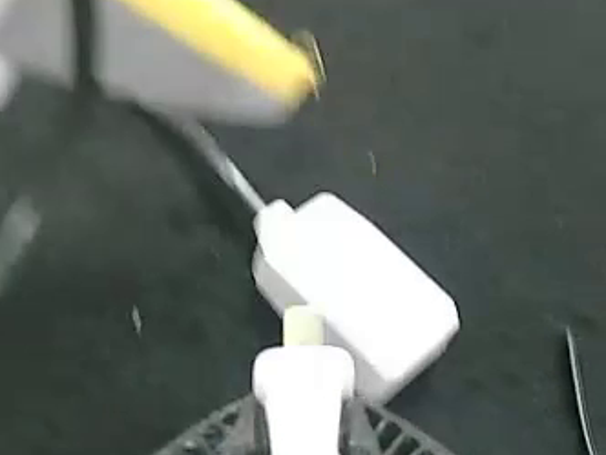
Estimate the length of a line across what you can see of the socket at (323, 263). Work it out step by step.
Real span ≈ 5.8 cm
Endpoints: (266, 205), (426, 368)
Span in the image = sqrt((426 - 266)^2 + (368 - 205)^2) = 228 px
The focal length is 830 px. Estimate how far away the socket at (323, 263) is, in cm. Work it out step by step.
Depth = focal length * real span / span in the image = 830 * 5.8 / 228 = 21.1 cm
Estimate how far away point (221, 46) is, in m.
0.141
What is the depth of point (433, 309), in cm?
20.5
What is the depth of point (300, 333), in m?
0.135
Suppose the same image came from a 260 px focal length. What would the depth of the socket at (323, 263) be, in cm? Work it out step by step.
Depth = focal length * real span / span in the image = 260 * 5.8 / 228 = 6.6 cm
